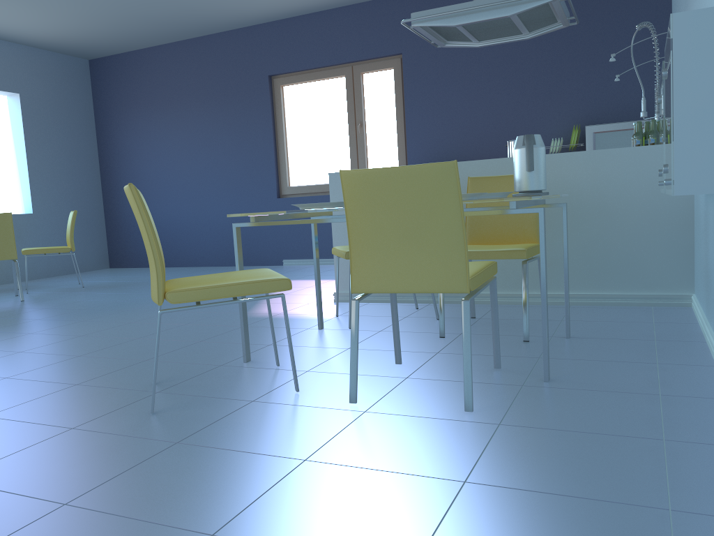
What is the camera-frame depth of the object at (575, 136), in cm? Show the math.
Edges: (577, 124), (572, 151)
Real span across the view ≈ 22.1 cm
Span in the image = √((577 - 572)² + (151 - 124)²) = 27 px
Focal length ≈ 620 px
Distance = focal length × real span / span in the image = 620 × 22.1 / 27 = 507.5 cm
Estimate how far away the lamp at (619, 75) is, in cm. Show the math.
Edges: (614, 80), (654, 59)
Real span across the view ≈ 31.8 cm
Span in the image = √((654 - 614)² + (80 - 59)²) = 45 px
Distance = focal length × real span / span in the image = 620 × 31.8 / 45 = 438.1 cm
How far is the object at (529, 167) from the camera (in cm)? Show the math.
Edges: (528, 134), (530, 192)
Real span across the view ≈ 21.6 cm
Span in the image = √((530 - 528)² + (192 - 134)²) = 58 px
Distance = focal length × real span / span in the image = 620 × 21.6 / 58 = 230.9 cm
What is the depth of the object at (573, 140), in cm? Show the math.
Edges: (577, 125), (571, 151)
Real span across the view ≈ 22.2 cm
Span in the image = √((577 - 571)² + (151 - 125)²) = 27 px
Distance = focal length × real span / span in the image = 620 × 22.2 / 27 = 509.8 cm
